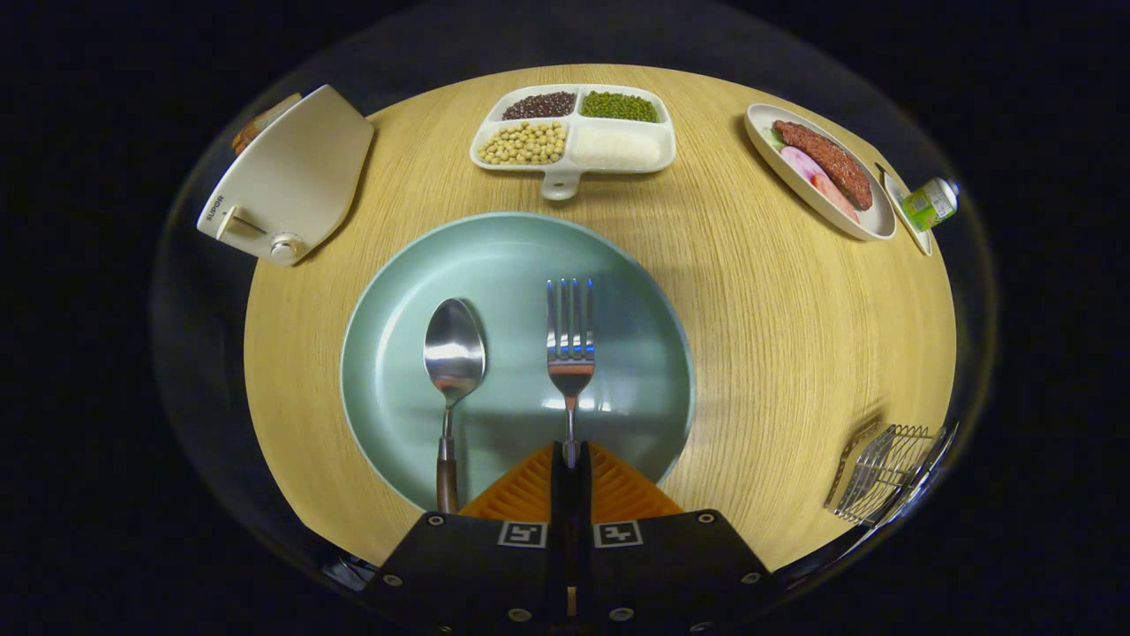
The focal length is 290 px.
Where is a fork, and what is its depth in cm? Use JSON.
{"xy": [570, 356], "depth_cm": 14.4}
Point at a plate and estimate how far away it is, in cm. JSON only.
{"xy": [484, 259], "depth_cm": 16.6}
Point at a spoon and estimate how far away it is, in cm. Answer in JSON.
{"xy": [453, 341], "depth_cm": 15.2}
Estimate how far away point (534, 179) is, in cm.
18.9
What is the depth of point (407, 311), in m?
0.166
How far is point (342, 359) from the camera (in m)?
0.141
